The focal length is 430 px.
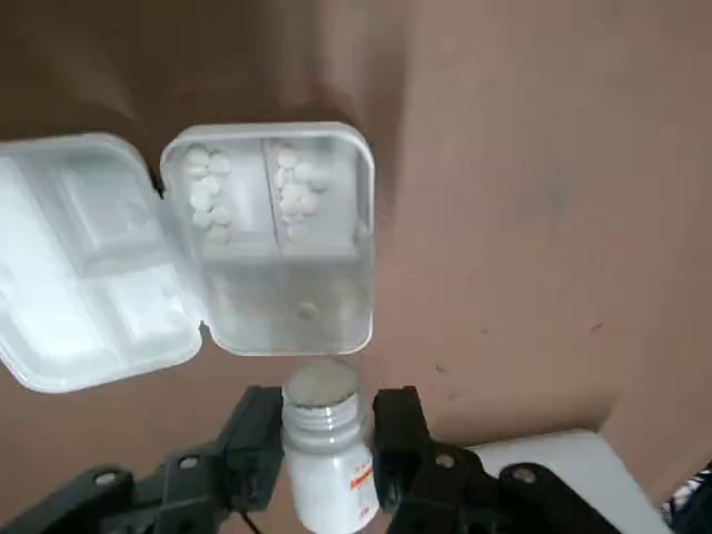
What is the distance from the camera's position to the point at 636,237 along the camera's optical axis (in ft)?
0.75

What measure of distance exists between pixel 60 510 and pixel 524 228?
20.2 centimetres

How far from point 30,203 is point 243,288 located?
0.08m

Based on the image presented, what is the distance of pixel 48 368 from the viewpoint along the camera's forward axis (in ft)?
0.61

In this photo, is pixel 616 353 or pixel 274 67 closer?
pixel 274 67

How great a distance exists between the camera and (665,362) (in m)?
0.31

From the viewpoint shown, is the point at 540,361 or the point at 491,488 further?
the point at 540,361

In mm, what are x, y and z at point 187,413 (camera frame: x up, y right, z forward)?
(-85, -103, 256)

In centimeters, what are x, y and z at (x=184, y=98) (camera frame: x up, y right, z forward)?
(6.1, -6.1, 15.0)

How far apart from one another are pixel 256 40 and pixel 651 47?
0.15m

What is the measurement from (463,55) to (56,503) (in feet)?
0.57

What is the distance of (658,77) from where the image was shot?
0.17 meters

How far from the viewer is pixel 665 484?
468mm

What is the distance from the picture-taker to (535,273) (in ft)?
0.76

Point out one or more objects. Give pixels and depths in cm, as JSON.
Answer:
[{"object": "medicine bottle", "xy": [324, 473], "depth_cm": 12.1}, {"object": "medicine box", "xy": [267, 239], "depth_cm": 17.2}]

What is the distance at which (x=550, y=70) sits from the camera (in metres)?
0.17

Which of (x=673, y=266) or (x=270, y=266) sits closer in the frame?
(x=270, y=266)

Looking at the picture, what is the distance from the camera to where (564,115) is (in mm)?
178
